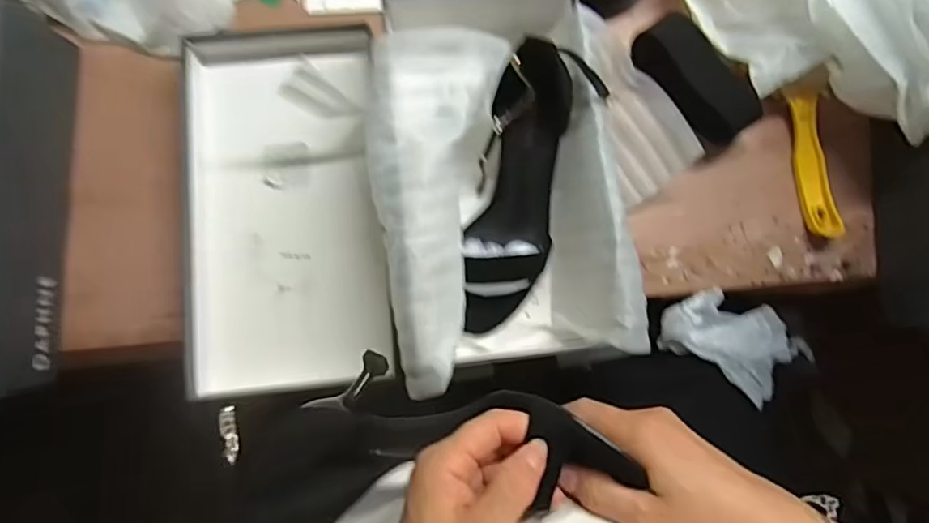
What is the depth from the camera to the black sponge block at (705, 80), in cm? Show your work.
Edges: (650, 26), (743, 130)
True size across the view: about 12.5 cm
Size in the image = sqrt((743 - 650)^2 + (130 - 26)^2) = 140 px
Focal length: about 570 px
Depth = focal length * true size / size in the image = 570 * 12.5 / 140 = 50.9 cm
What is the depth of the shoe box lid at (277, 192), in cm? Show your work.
Edges: (265, 34), (291, 391)
True size across the view: about 31.2 cm
Size in the image = sqrt((291 - 265)^2 + (391 - 34)^2) = 358 px
Depth = focal length * true size / size in the image = 570 * 31.2 / 358 = 49.7 cm
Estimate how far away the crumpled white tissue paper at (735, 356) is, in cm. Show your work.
Edges: (661, 314), (773, 382)
True size across the view: about 12.1 cm
Size in the image = sqrt((773 - 661)^2 + (382 - 314)^2) = 131 px
Depth = focal length * true size / size in the image = 570 * 12.1 / 131 = 52.6 cm
